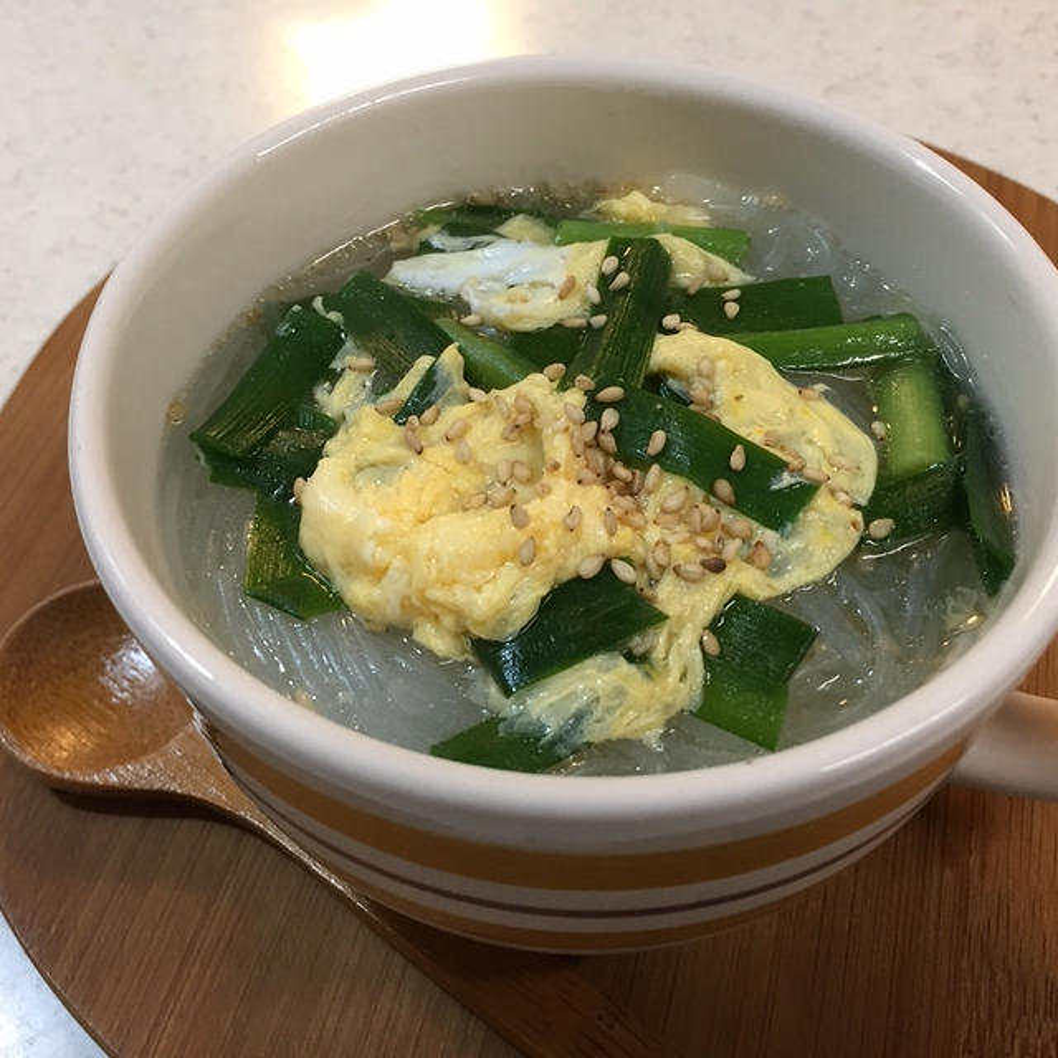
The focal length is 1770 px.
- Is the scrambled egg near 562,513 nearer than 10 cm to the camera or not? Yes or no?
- no
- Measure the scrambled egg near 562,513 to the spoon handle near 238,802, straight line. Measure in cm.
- about 6.0 cm
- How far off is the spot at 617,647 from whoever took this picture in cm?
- about 21.2 cm
